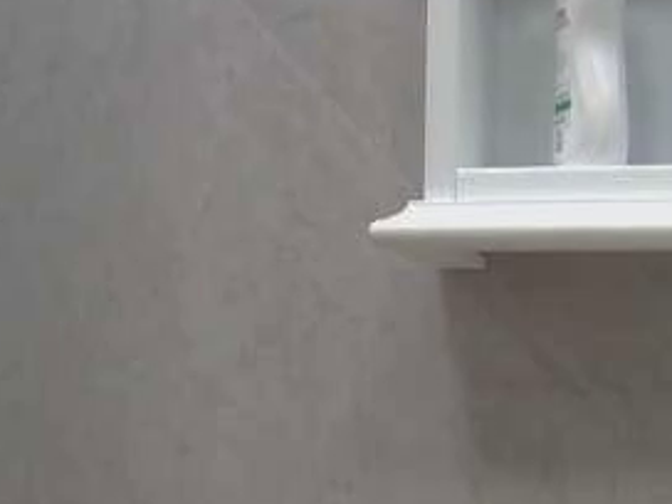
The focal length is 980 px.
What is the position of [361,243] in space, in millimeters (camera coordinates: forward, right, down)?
(629, 18, -5)

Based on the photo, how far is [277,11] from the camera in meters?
0.668

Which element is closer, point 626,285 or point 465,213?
point 465,213

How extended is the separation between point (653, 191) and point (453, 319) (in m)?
0.173

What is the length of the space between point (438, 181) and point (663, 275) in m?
0.155

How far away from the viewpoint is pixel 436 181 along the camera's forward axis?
508 mm

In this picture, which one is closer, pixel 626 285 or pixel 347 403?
pixel 626 285

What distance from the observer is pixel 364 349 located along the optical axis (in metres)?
0.620

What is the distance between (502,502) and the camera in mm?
575

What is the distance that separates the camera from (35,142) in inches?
28.52

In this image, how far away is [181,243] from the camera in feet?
2.217

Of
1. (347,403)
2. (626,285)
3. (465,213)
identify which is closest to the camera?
(465,213)

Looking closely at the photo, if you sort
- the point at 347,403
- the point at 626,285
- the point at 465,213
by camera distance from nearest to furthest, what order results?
the point at 465,213 → the point at 626,285 → the point at 347,403

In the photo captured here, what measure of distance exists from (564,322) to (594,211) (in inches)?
5.08

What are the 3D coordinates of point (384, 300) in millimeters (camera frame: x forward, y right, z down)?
(618, 31, 31)

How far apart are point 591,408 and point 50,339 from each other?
0.373 m

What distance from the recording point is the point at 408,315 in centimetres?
61.1

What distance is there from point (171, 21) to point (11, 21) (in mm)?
122

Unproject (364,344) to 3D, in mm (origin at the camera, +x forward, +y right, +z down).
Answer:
(620, 19, 59)

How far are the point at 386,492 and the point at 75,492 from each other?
222 mm

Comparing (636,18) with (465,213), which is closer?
(465,213)

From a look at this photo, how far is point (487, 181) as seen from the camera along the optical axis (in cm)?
49.7

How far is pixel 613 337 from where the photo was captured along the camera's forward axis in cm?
56.1
